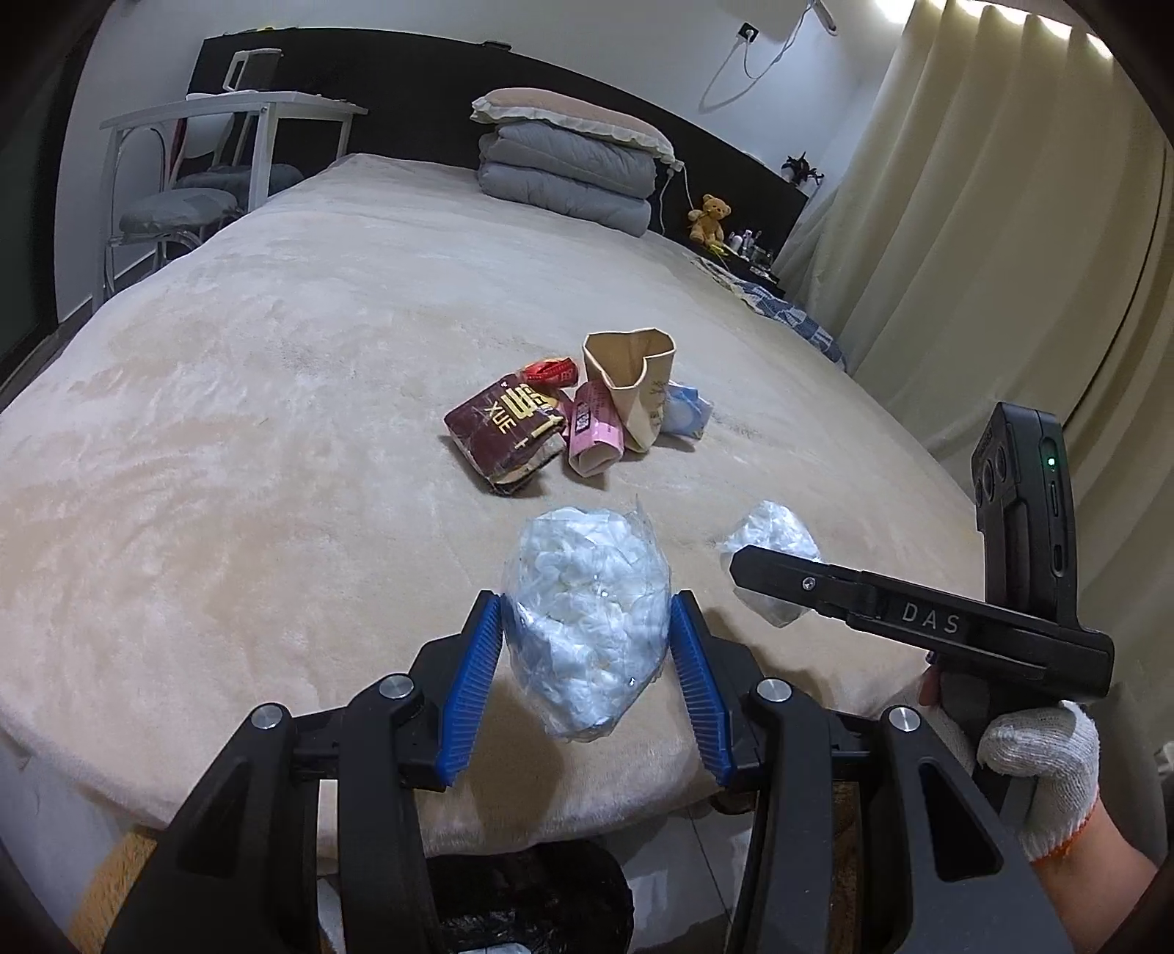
The blue-white crumpled pack at pixel (687, 412) is fixed in place; which horizontal direction should the brown snack wrapper at pixel (507, 430) be shifted to reach it?

right

With fingers that open to 12 cm, is the brown snack wrapper at pixel (507, 430) narrow enough for the gripper to close around it? (Y/N)

Y

